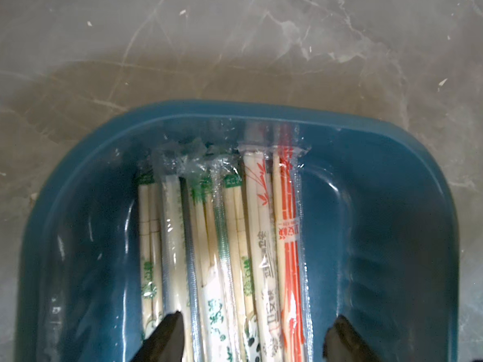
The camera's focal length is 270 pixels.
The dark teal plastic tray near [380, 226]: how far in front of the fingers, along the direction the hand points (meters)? Approx. 0.061 m.
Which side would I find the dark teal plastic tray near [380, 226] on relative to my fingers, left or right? Pretty sure it's right.
